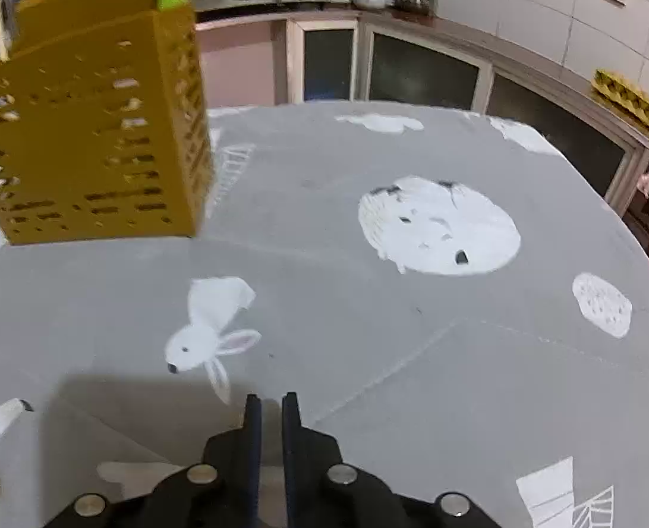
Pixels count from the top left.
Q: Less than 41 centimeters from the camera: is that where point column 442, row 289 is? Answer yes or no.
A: Yes
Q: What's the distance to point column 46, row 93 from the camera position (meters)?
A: 0.128 meters
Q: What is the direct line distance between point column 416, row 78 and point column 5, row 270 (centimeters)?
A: 132.1 centimeters
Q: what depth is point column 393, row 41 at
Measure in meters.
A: 1.136 meters
